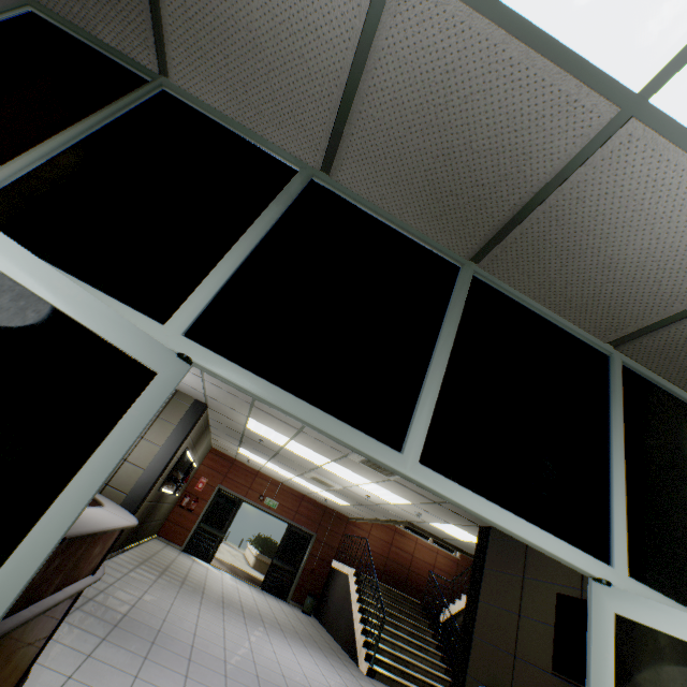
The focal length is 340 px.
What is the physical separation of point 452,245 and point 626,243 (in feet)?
2.62

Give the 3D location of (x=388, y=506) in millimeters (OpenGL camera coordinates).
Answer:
(1134, -4139, -8742)

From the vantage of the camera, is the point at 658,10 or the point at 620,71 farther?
the point at 620,71

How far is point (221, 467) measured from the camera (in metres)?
12.9

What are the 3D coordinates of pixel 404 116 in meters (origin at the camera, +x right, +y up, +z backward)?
(0.28, 1.03, -1.56)

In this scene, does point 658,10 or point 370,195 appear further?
point 370,195

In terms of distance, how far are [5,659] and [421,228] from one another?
3.46 m

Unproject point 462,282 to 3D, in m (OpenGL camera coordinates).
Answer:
(0.67, 0.34, -1.94)

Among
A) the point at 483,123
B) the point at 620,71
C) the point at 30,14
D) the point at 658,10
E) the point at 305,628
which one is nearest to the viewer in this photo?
the point at 658,10

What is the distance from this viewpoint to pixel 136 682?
130 inches

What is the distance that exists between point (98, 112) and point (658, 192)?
253cm

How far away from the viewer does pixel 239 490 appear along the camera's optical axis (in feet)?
41.9

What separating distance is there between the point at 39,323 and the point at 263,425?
6465 mm

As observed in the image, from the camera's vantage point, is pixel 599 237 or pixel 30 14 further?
pixel 30 14

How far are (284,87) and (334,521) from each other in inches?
560

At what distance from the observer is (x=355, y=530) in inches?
529

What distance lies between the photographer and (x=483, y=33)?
1.25 metres

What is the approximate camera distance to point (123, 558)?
285 inches

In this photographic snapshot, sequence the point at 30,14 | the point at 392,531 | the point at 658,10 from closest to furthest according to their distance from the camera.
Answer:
the point at 658,10 → the point at 30,14 → the point at 392,531

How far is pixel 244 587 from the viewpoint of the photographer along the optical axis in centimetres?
1059

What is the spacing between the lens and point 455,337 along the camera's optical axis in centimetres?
179

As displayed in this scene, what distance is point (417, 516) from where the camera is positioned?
8.42 meters

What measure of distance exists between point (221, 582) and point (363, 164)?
38.1 ft
